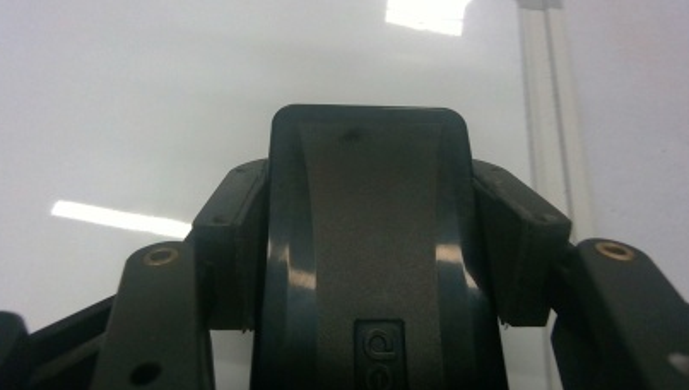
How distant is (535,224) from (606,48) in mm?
136

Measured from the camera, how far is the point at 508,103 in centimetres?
14.2

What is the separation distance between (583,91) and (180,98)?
0.156m

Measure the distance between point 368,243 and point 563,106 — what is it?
0.111 meters

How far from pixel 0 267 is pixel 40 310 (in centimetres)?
1.9

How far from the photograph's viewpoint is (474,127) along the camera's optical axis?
0.137m

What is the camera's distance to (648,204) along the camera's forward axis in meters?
0.130

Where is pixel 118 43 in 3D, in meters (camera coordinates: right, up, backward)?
(-0.087, 0.058, -0.140)

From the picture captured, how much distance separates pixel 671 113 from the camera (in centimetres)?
14.6

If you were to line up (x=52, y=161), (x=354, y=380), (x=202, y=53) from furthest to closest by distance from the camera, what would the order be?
1. (x=202, y=53)
2. (x=52, y=161)
3. (x=354, y=380)

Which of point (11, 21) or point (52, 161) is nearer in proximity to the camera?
point (52, 161)

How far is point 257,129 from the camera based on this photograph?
130 millimetres

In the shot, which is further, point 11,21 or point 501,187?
point 11,21

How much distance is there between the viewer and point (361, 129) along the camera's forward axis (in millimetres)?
93

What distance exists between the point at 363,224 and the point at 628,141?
0.397 feet

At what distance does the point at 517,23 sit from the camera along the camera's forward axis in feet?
0.511

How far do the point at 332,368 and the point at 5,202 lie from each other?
0.117 meters

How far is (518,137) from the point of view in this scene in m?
0.136

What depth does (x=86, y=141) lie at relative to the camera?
4.86 inches

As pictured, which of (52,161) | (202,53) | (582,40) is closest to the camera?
(52,161)

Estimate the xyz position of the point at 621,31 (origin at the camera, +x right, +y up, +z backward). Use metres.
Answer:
(0.122, 0.072, -0.164)

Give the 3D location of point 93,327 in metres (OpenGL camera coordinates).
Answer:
(-0.045, -0.024, -0.065)

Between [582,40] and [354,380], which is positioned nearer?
[354,380]
